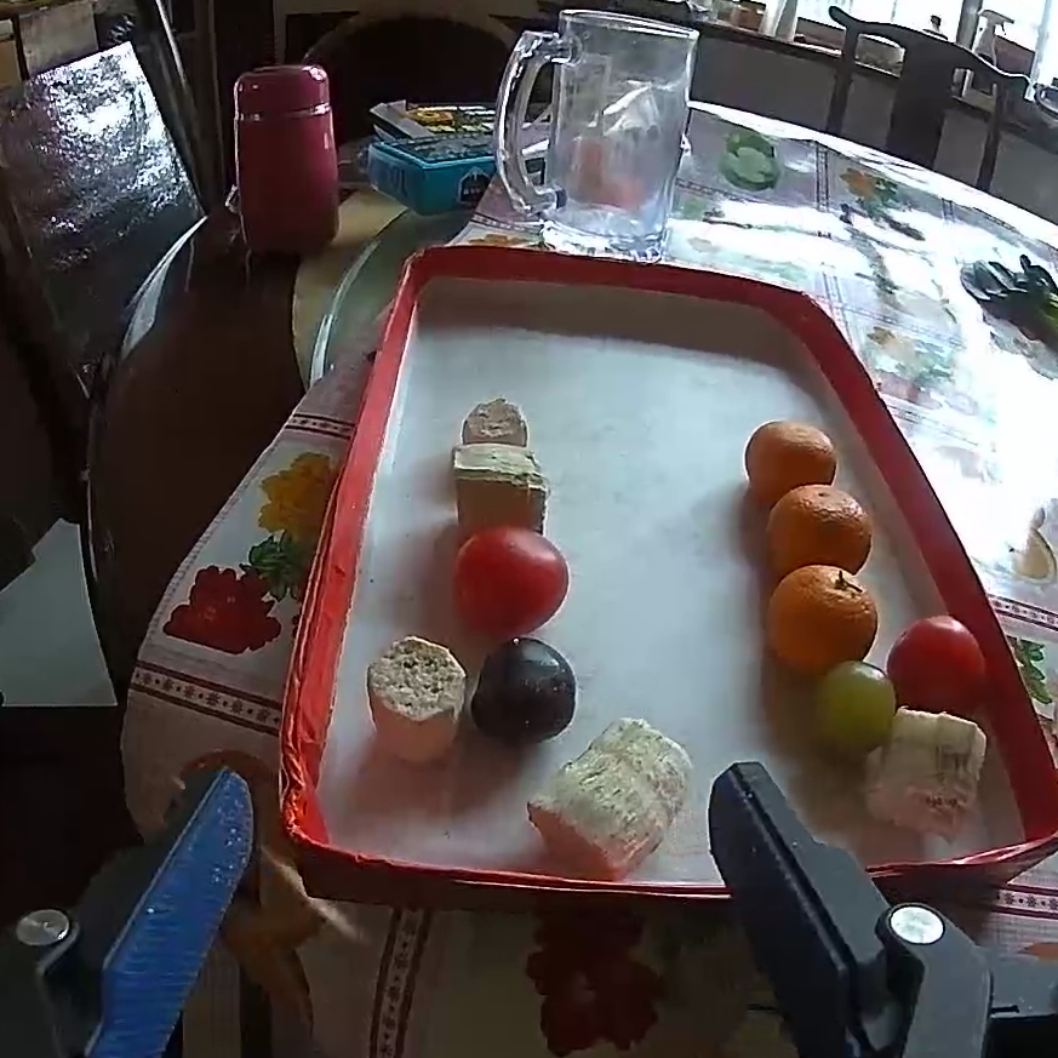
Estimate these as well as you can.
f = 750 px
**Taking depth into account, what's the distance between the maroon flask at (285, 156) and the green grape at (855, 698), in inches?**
18.1 in.

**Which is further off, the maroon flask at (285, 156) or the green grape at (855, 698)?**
The maroon flask.

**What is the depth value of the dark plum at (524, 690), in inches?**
7.1 in.

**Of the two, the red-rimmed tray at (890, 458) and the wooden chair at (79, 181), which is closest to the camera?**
The red-rimmed tray.

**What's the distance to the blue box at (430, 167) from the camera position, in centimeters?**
43.8 cm.

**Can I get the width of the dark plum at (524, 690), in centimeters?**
2.6 cm.

